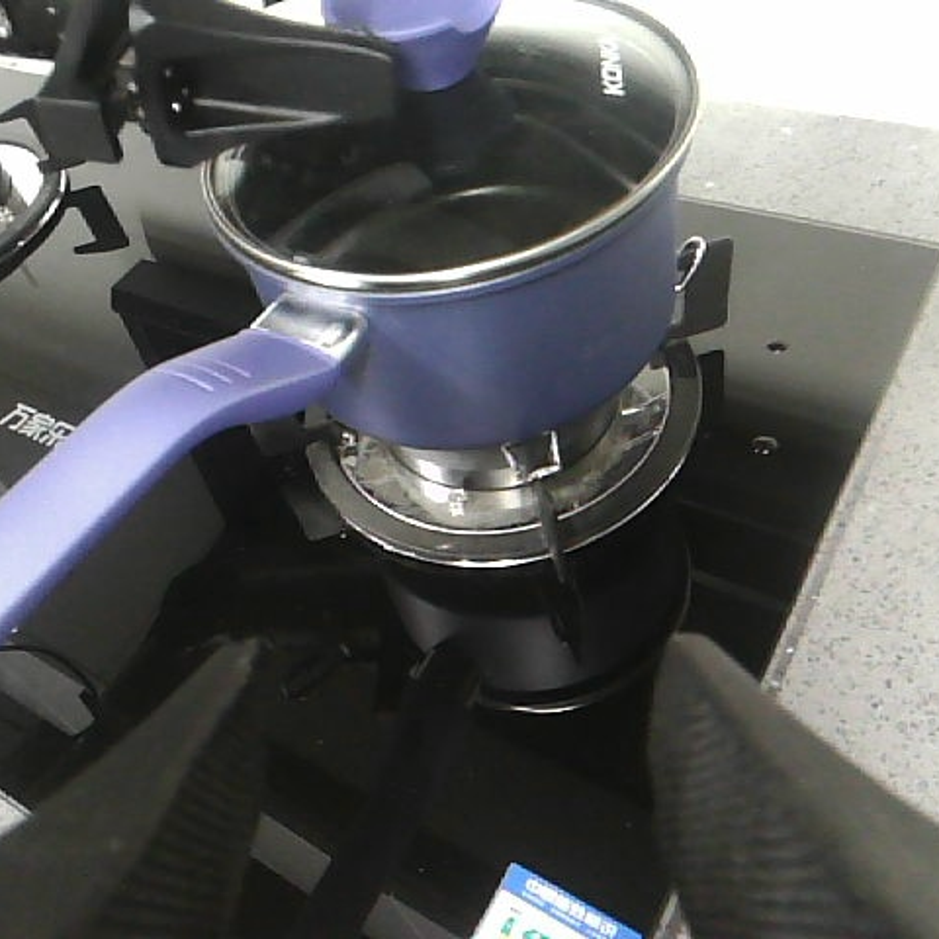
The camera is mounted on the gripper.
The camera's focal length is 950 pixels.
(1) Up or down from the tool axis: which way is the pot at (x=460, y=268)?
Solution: Up.
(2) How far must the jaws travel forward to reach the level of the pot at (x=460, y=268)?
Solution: 7.1 inches forward.
